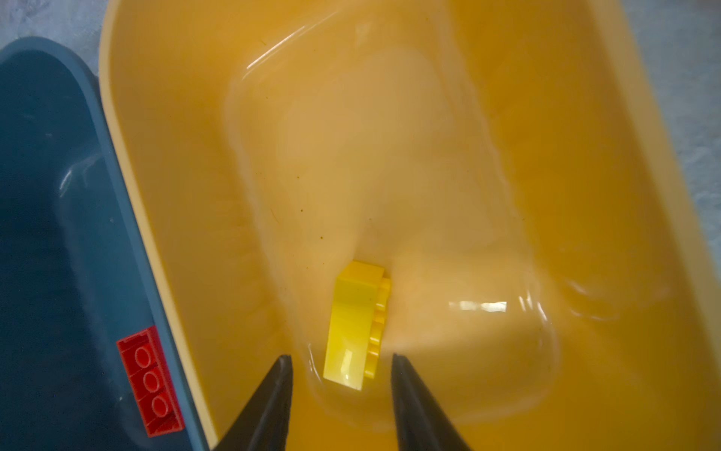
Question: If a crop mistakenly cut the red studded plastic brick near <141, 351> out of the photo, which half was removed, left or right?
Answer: left

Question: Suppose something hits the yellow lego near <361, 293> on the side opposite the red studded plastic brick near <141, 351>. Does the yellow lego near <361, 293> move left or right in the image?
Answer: left

